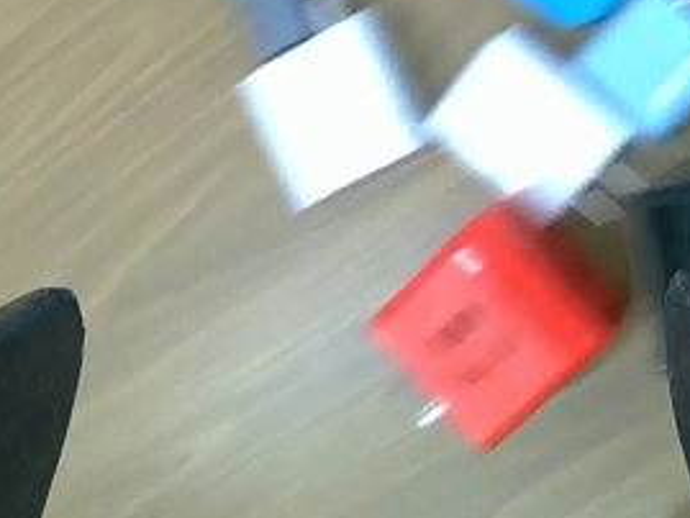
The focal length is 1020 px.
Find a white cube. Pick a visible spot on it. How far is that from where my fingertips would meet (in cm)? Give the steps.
Where the fingertips would meet: pixel (369, 305), depth ≈ 14.9 cm
White cube: pixel (516, 121), depth ≈ 35.5 cm
Ahead = object depth − fingertip depth = 35.5 − 14.9 = 20.6 cm
Right of the fingertips ≈ 4.4 cm
Down from the fingertips ≈ -3.8 cm
Straight-line distance = √(ahead² + right² + down²) = √(20.6² + 4.4² + (-3.8)²) = 21.4 cm
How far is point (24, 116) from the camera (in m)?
0.455
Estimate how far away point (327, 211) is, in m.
0.409
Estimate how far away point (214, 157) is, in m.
0.424
